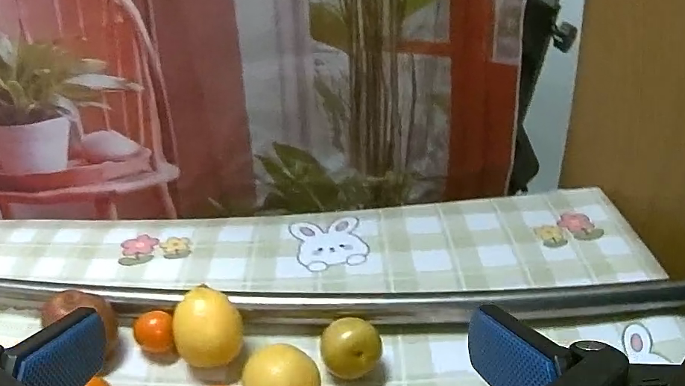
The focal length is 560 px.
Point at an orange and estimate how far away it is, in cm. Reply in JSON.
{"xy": [153, 327], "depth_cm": 44.3}
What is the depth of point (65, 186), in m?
0.82
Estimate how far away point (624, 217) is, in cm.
58.4
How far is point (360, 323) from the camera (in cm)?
40.9
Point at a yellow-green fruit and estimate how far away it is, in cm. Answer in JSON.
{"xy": [207, 327], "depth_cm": 41.6}
